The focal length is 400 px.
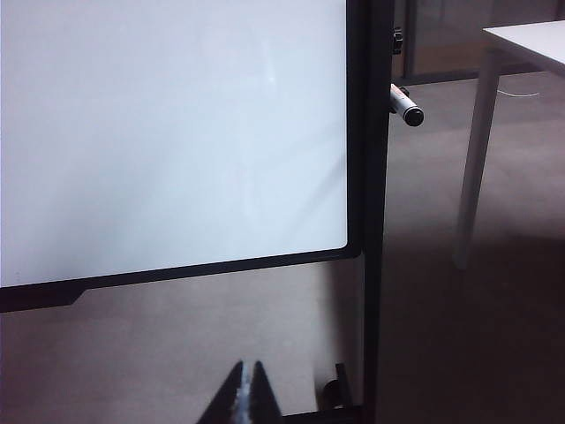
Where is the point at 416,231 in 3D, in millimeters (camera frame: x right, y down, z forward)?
(511, 84, 1597)

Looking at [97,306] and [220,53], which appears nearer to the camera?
[220,53]

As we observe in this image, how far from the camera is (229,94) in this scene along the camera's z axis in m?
0.37

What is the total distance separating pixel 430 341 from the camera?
3.821 ft

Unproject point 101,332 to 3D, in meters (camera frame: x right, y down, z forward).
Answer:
(-0.618, 0.404, 1.338)

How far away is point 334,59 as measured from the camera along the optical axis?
35.8 centimetres

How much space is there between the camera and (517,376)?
1038 millimetres

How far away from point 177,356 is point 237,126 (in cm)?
103.3

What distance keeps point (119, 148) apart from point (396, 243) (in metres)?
1.32

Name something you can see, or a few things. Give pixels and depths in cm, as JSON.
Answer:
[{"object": "white table", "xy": [530, 34], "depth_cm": 98.6}, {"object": "caster", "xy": [336, 389], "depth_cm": 103.5}, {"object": "marker pen", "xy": [407, 107], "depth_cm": 35.2}, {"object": "pale leg", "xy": [471, 159], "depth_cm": 121.6}, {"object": "whiteboard", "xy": [169, 132], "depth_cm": 38.2}]

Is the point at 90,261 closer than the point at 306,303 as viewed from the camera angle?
Yes

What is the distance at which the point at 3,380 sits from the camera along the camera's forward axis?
122.0cm

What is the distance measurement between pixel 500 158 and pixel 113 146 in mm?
2050

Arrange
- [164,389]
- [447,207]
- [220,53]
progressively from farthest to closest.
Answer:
[447,207] → [164,389] → [220,53]

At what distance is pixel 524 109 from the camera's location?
250.2 cm

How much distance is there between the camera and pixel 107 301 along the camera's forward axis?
1.46 m

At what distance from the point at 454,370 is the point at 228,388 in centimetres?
116.0

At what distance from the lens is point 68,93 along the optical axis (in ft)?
1.17
